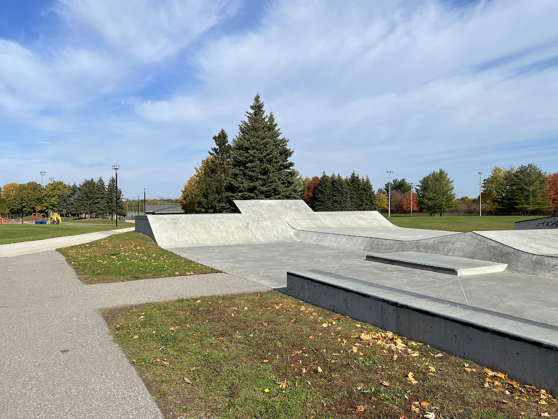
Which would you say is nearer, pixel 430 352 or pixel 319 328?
pixel 430 352

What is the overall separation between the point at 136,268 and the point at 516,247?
9.88 m

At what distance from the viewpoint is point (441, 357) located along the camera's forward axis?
354cm

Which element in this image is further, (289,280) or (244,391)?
(289,280)

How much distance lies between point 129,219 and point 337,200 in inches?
1713

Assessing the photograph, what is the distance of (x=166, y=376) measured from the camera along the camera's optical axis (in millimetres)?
3166

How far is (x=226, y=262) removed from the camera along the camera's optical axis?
1012 centimetres

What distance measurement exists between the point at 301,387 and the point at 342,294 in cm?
228

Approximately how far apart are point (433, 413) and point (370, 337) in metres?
1.55

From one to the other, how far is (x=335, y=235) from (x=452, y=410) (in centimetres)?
1210

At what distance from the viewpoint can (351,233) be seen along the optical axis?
50.6 ft

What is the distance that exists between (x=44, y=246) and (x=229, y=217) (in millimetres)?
8523

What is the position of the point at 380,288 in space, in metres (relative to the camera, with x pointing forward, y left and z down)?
(5.05, -1.54, 1.20)

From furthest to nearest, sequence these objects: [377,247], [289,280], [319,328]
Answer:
[377,247], [289,280], [319,328]

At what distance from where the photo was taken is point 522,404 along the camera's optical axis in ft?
8.83

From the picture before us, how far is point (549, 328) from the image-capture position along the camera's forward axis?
10.7 ft

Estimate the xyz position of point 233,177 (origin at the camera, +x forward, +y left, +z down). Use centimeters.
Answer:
(3644, 499, -346)

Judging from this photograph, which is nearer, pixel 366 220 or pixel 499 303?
pixel 499 303

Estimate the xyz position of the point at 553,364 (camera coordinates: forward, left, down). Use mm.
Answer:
(2805, -2320, 1307)

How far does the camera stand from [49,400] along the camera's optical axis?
276cm

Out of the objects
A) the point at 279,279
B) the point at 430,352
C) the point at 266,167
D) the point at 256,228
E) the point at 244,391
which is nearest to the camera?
the point at 244,391

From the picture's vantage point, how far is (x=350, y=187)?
68188mm

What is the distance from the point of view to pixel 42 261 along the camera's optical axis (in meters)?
10.5
